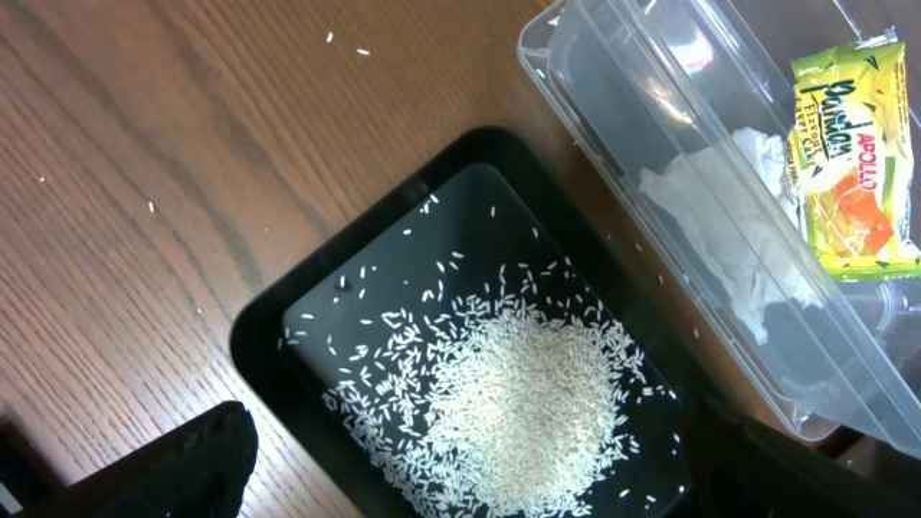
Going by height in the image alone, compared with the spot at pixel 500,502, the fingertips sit higher.
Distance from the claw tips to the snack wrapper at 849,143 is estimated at 28.3 cm.
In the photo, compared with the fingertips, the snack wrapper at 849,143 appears higher.
